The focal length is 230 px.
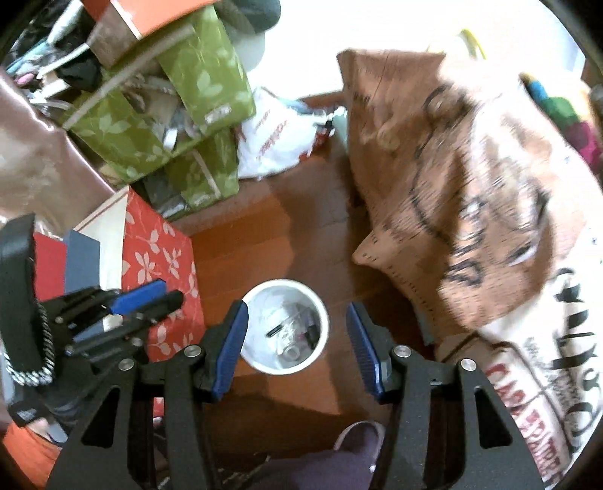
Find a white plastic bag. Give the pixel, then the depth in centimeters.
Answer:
(271,140), 69.4 centimeters

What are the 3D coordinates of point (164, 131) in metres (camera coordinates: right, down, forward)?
(-0.298, -0.271, 0.422)

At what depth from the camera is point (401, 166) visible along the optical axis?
10.59 inches

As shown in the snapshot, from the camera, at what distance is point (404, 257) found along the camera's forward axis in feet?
0.87

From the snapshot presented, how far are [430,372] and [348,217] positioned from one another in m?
0.65

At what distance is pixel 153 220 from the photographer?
52.4 centimetres

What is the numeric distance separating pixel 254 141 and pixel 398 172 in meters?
0.56

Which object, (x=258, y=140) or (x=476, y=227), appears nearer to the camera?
(x=476, y=227)

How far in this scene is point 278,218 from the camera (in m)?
0.73

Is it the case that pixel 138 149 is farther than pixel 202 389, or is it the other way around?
pixel 138 149

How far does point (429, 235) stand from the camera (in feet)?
0.74

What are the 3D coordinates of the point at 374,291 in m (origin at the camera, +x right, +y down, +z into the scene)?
(0.215, 0.113, 0.591)

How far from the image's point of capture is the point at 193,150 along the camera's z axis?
0.57 meters

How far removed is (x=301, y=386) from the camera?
1.724ft

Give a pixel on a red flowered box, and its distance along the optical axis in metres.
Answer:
(162, 264), 0.511 metres

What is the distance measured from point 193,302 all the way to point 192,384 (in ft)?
2.02

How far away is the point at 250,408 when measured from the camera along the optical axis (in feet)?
1.70

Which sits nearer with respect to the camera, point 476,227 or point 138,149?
point 476,227

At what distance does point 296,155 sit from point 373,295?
1.732 feet
